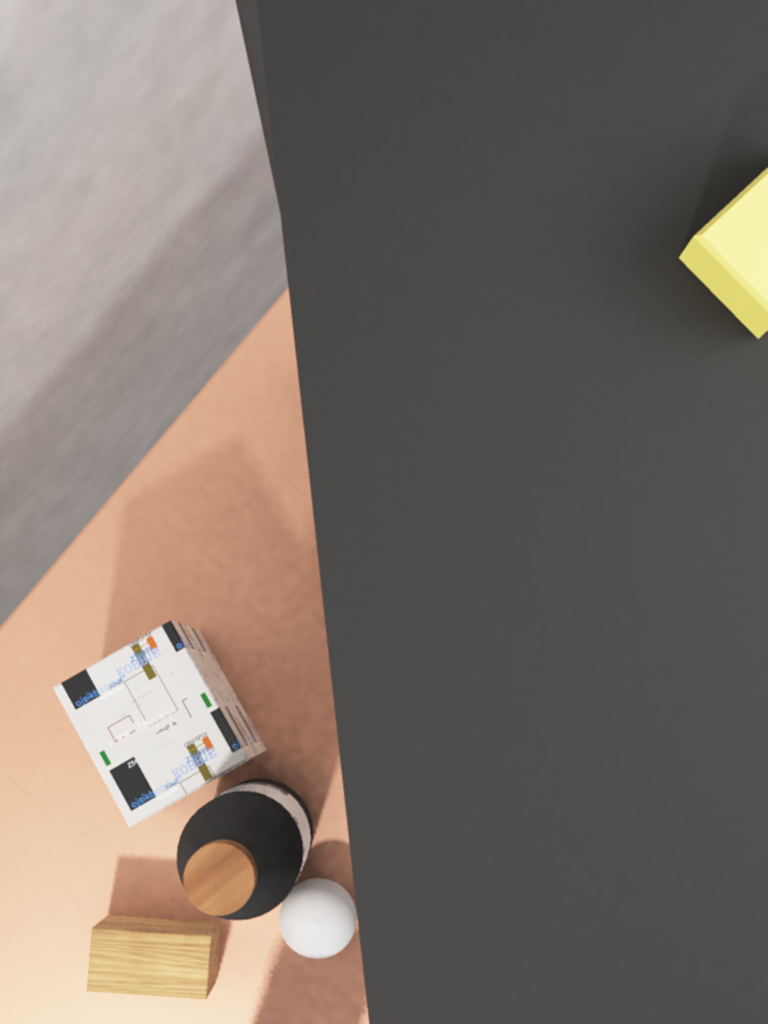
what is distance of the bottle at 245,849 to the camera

68.0 cm

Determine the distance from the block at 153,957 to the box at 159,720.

14.7 cm

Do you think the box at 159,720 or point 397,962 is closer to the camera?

point 397,962

